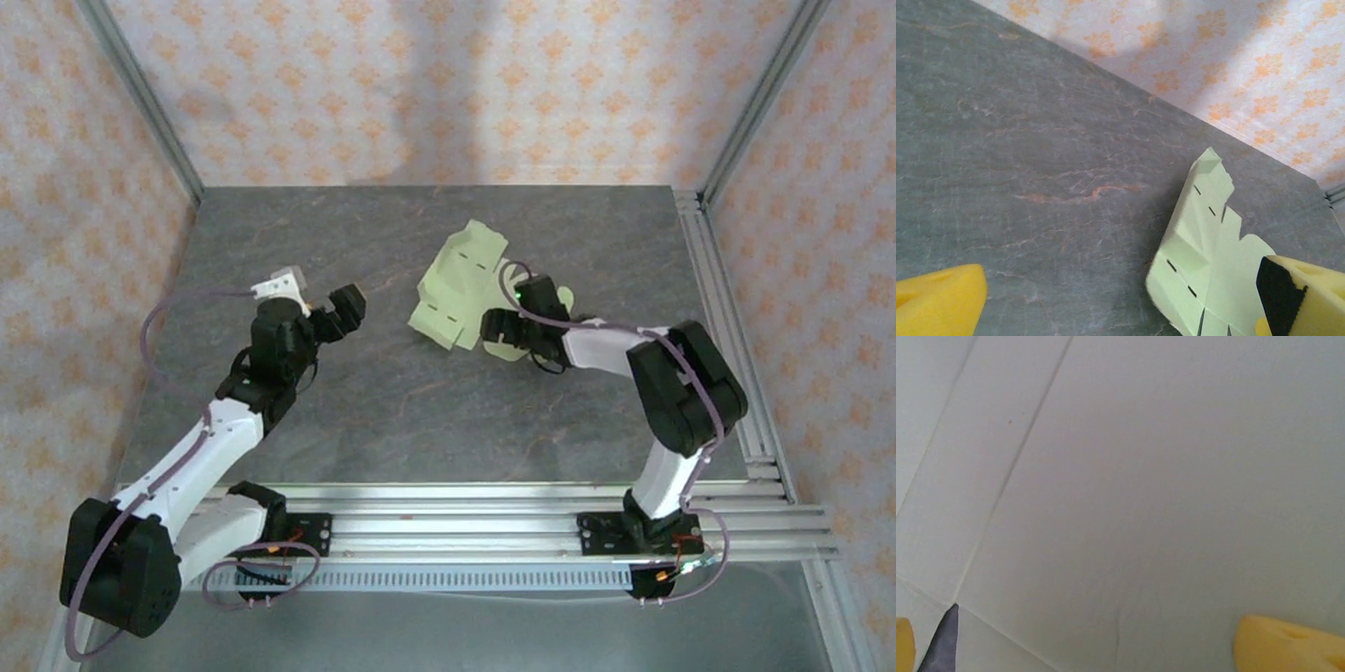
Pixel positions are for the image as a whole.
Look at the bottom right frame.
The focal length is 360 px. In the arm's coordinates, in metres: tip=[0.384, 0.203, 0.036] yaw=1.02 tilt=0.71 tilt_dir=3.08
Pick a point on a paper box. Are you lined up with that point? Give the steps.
Paper box: pixel (1142, 465)
Where the gripper would land if it went straight down: (1094, 622)
Offset right in the picture: about 0.016 m
Offset up in the picture: about 0.049 m
Picture right, in the arm's axes = (cos(yaw), sin(yaw)) = (cos(1.02), sin(1.02)) = (0.523, 0.852)
Picture up, in the arm's axes = (-sin(yaw), cos(yaw)) = (-0.852, 0.523)
Move = offset right * picture right + offset up * picture up = 0.016 * (0.523, 0.852) + 0.049 * (-0.852, 0.523) = (-0.033, 0.039) m
Target = tip + move = (0.384, 0.203) + (-0.033, 0.039) = (0.351, 0.242) m
Distance to move = sqrt((-0.033)^2 + 0.039^2) = 0.051 m
Lined up (within 0.02 m)? 0.051 >= 0.02, so no
